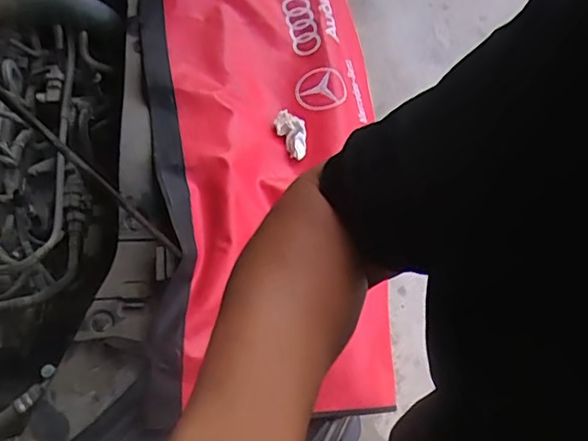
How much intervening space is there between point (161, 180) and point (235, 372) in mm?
521

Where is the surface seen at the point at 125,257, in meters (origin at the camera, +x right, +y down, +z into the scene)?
(-0.216, 0.047, 0.746)

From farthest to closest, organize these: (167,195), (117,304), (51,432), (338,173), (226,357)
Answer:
(167,195), (117,304), (51,432), (338,173), (226,357)

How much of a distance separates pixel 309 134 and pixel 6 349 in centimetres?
53.1

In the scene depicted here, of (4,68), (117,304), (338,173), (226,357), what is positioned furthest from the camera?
(4,68)

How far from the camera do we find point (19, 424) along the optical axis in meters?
0.720

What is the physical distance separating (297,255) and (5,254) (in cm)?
52.9

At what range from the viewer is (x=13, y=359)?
850 mm

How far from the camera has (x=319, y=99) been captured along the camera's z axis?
906 mm

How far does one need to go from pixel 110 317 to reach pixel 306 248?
1.317ft

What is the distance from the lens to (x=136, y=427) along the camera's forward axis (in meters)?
0.638

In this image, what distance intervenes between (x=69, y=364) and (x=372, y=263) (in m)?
0.428

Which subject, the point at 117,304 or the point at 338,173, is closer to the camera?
the point at 338,173

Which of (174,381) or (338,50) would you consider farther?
(338,50)

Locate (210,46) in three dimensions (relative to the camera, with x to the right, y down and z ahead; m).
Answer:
(-0.116, -0.242, 0.812)

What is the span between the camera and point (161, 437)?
25.07 inches

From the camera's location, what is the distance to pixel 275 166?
2.780 ft

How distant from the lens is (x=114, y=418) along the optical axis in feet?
2.103

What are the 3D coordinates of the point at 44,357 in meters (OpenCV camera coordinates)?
(-0.383, 0.210, 0.894)

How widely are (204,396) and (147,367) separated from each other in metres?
0.432

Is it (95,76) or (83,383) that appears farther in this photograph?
(95,76)

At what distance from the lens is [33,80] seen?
914 mm

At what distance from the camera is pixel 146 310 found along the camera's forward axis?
70.0 cm
